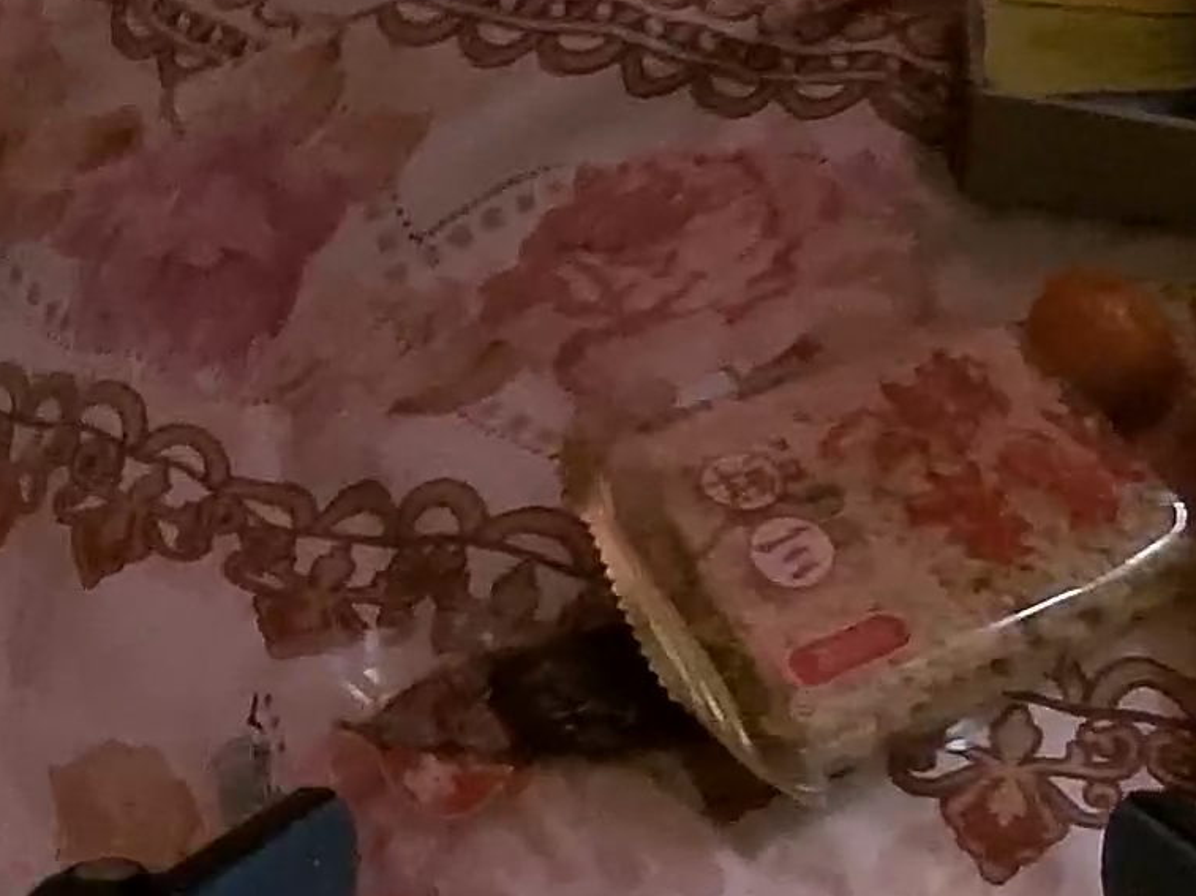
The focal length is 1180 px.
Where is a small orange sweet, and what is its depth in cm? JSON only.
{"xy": [1098, 329], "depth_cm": 24.3}
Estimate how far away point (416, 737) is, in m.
0.209
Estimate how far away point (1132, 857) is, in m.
0.124
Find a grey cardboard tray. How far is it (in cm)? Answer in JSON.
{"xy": [1090, 158], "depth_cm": 26.3}
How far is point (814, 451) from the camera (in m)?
0.224
